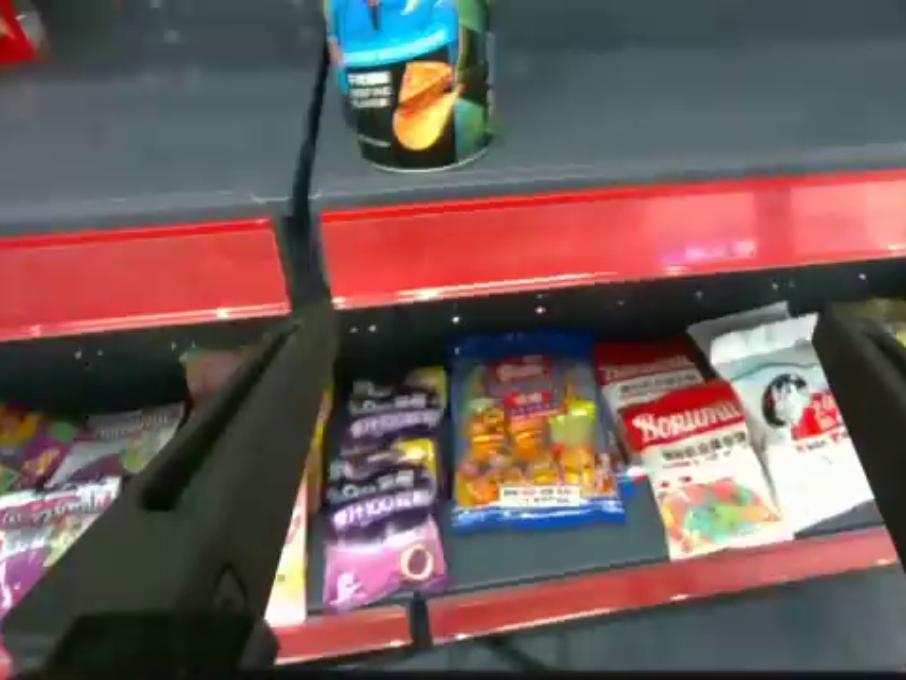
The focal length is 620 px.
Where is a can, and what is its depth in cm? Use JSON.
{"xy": [410, 46], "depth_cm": 22.7}
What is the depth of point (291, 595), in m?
0.525
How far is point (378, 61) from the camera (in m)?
0.232
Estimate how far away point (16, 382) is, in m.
0.661
